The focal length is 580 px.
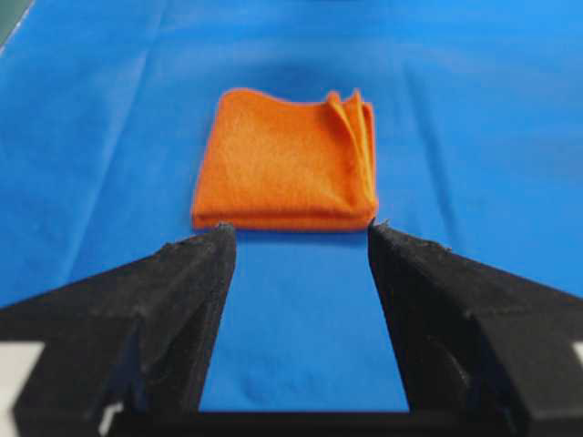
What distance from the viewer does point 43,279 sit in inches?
16.63

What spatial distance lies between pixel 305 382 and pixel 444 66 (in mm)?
381

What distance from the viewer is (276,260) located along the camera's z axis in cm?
42.4

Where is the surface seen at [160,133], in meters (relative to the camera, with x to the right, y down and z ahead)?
(-0.111, -0.075, 0.535)

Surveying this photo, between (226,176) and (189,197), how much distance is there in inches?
1.51

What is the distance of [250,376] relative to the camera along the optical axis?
0.36 meters

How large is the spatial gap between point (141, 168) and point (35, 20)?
1.075 feet

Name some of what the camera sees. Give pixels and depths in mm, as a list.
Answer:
- orange towel (287,174): 458 mm

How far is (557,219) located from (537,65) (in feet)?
0.73

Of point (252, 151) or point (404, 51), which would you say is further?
point (404, 51)

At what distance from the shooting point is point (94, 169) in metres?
0.50

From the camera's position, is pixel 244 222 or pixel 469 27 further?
pixel 469 27

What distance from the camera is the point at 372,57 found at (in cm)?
61.0

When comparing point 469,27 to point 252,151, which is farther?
point 469,27

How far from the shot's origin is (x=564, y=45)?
612 millimetres

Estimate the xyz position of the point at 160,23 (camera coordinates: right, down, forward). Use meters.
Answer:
(-0.141, -0.225, 0.680)

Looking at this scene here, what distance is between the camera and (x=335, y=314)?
39.0 cm

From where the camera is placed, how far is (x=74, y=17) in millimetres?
699
